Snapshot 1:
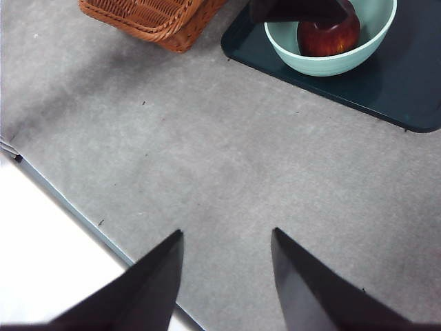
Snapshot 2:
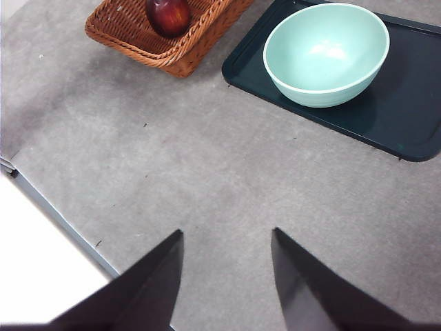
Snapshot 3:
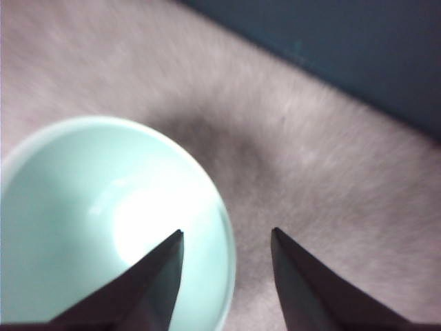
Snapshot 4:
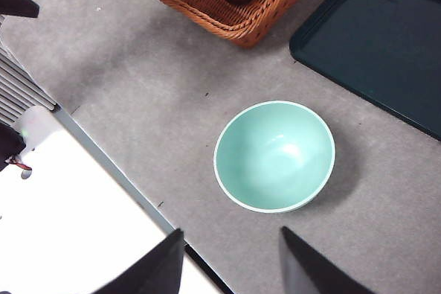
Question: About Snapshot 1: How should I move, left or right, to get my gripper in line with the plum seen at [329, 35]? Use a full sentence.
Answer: In the photo, the plum seen at [329, 35] is found to the right of the gripper.

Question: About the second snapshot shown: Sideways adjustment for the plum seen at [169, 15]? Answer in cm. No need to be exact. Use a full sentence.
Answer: Taken left-right from the claw, the plum seen at [169, 15] is located 8cm to the left.

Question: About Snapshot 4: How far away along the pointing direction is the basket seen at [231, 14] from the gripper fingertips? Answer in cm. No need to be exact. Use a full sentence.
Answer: Along the tool axis, the basket seen at [231, 14] sits beyond the tool tip by 42cm.

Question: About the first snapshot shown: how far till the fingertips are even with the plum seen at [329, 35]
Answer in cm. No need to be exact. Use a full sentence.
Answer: Depth-wise, along the approach, the plum seen at [329, 35] lies in front of the fingers by 21cm.

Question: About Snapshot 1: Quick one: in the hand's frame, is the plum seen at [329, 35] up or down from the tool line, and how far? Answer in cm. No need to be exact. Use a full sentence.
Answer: In the eye-in-hand camera, the up/down gap between the gripper's aim and the plum seen at [329, 35] is 8cm up.

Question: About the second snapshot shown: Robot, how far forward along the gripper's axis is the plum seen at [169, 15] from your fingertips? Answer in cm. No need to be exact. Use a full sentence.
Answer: Projected onto the approach axis, the distance from the fingertips to the plum seen at [169, 15] comes to 36cm.

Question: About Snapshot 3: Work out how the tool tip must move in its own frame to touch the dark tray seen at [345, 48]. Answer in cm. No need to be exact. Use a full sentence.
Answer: In the end effector's own frame, reaching the dark tray seen at [345, 48] takes a move of 6cm to the right, 7cm up and 8cm forward.

